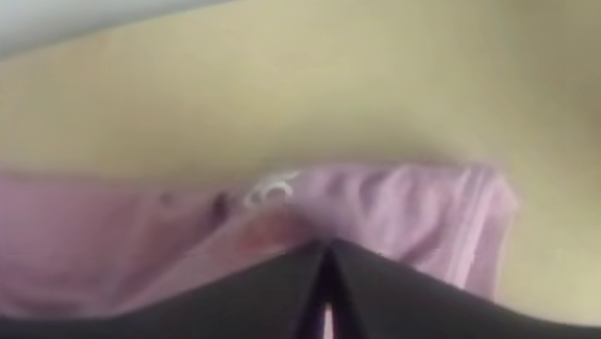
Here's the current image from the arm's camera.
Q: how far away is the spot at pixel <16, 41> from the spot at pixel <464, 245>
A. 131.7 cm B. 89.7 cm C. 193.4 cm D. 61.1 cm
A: D
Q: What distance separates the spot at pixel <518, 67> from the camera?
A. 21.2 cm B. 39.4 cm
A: A
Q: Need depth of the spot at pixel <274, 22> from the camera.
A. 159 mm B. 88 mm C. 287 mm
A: C
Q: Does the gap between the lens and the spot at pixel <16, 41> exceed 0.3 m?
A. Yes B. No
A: A
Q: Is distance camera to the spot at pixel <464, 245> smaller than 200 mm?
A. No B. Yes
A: B
